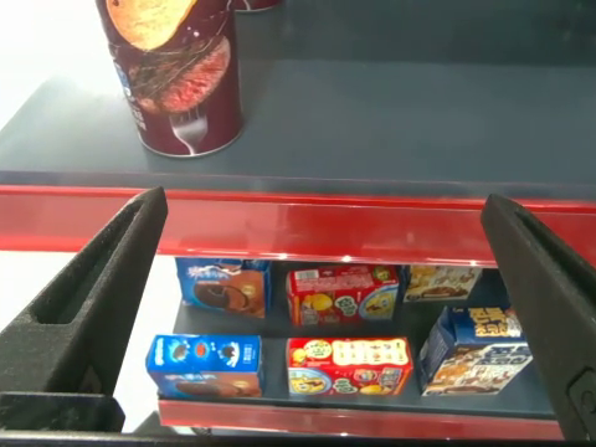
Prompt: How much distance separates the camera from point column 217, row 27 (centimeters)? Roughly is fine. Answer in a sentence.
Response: Point column 217, row 27 has a depth from the camera of 21 centimeters.

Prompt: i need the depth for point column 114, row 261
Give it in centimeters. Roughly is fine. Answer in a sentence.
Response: The camera sees point column 114, row 261 at a depth of 9 centimeters.

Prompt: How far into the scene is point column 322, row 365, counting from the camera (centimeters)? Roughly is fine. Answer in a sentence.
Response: Point column 322, row 365 appears at a camera distance of 52 centimeters.

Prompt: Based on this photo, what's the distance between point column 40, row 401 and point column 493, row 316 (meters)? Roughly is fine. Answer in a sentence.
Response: Point column 493, row 316 lies at a distance from point column 40, row 401 of about 0.51 meters.

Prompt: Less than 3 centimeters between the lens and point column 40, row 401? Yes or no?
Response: no

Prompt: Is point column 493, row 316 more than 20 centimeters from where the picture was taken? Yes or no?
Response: yes

